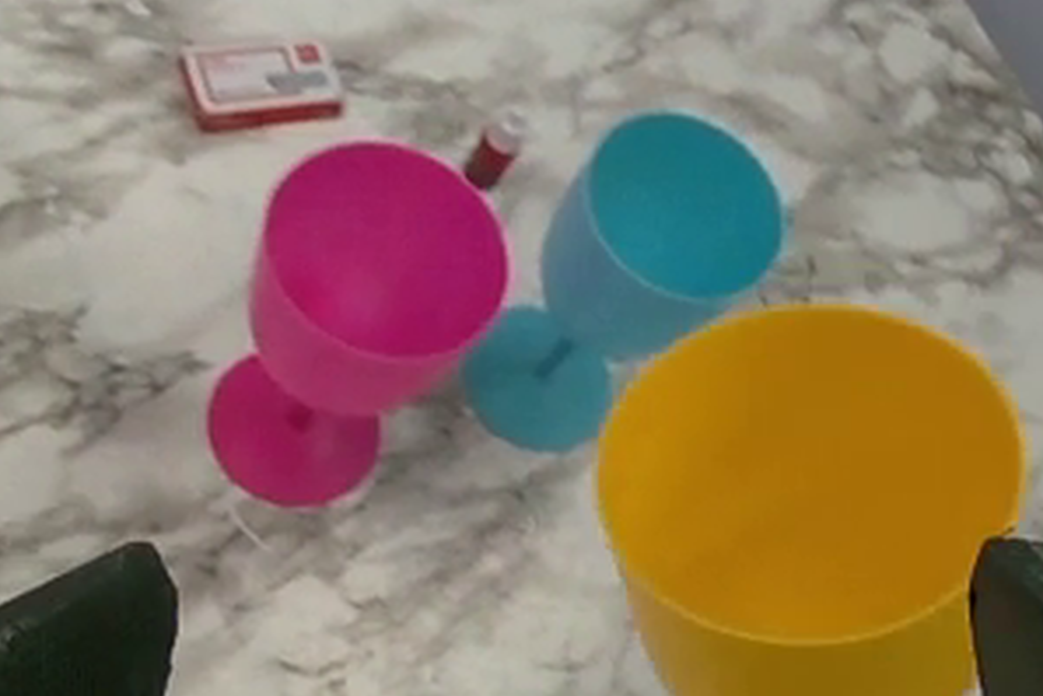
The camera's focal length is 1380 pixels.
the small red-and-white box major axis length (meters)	0.070
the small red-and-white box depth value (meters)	0.635
